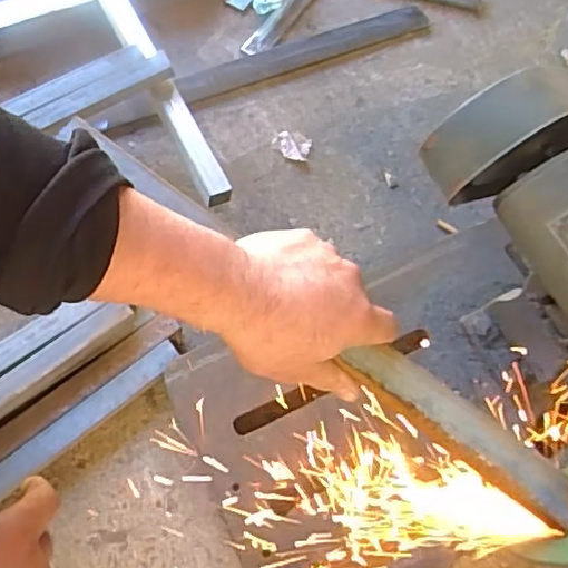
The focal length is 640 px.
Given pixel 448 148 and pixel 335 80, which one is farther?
pixel 335 80

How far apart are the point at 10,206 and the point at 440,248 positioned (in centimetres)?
63.7

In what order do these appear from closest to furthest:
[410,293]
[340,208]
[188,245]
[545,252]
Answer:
[188,245], [545,252], [410,293], [340,208]

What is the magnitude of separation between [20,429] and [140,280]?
0.417 metres

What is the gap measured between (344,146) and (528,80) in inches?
19.27

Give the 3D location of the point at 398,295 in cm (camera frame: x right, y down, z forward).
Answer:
(13.6, 0.9, 82.1)

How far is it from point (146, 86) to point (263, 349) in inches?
20.28

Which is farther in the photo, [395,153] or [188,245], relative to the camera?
[395,153]

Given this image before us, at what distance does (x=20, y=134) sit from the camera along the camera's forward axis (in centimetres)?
34.4

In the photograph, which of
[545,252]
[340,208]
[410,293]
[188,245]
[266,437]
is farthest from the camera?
[340,208]

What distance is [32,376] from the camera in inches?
27.46

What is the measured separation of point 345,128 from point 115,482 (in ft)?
1.951

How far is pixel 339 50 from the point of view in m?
1.028

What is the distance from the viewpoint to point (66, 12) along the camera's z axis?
0.888 m

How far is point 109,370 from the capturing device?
0.746 m

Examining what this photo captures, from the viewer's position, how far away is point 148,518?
72.8cm

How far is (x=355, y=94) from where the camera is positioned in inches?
39.75

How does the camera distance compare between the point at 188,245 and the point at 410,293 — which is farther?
the point at 410,293

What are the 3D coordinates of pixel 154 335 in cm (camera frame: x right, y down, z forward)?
(-15.8, 6.1, 77.5)

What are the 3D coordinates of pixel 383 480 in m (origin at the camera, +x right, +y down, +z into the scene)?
(0.098, 0.198, 0.730)

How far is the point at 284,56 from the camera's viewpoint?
1.003m

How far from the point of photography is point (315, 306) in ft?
1.358

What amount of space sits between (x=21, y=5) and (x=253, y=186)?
0.459m
